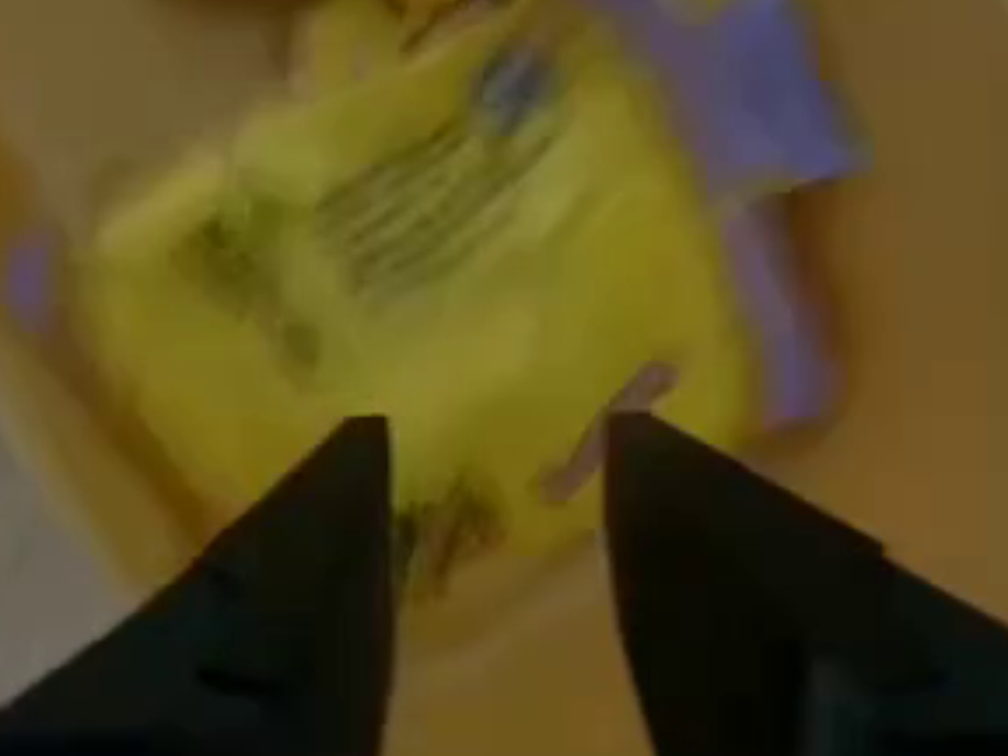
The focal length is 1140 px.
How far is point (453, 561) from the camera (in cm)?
14.0
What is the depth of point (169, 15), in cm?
14.9
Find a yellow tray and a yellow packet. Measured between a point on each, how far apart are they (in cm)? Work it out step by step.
Yellow tray: pixel (988, 460), depth ≈ 12.5 cm
Yellow packet: pixel (428, 257), depth ≈ 12.1 cm
Difference across the image ≈ 6.6 cm
Depth difference = 12.5 - 12.1 = 0.4 cm
Straight-line distance = √(difference across the image² + depth difference²) = √(6.6² + 0.4²) = 6.6 cm
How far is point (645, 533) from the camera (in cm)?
9.0
